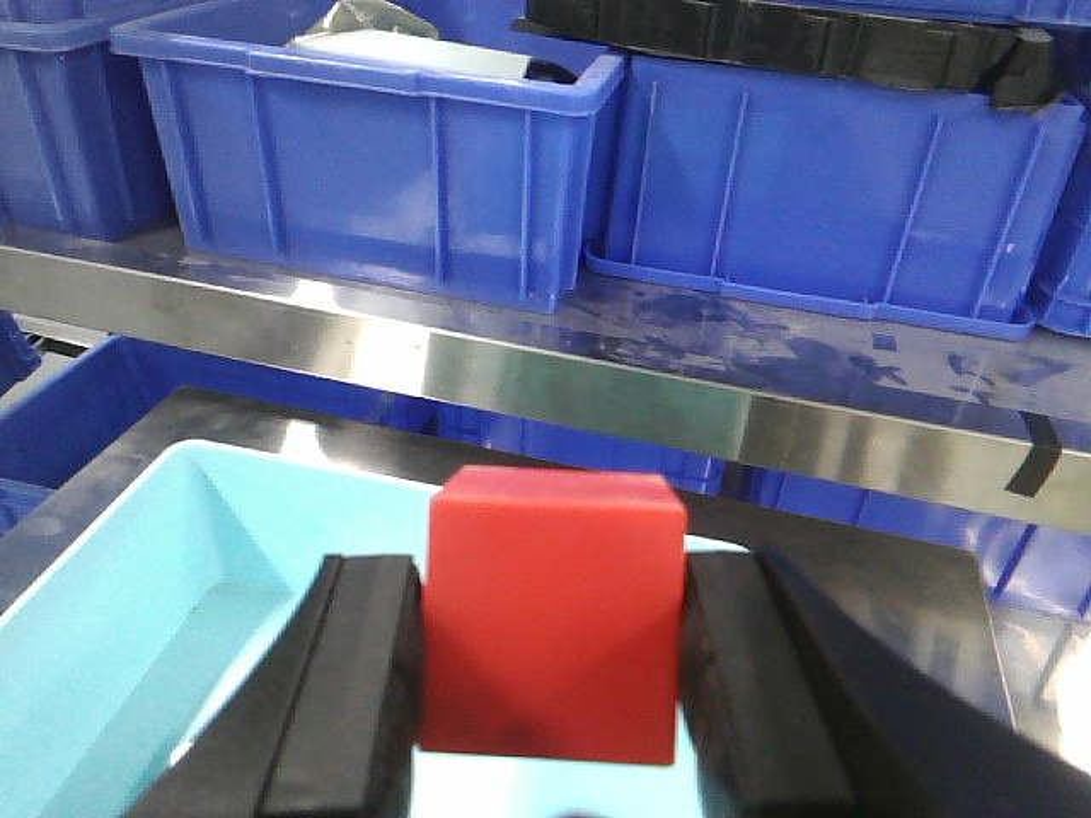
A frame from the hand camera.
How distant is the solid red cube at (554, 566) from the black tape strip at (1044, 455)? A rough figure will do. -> 50 cm
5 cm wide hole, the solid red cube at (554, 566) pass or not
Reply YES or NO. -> YES
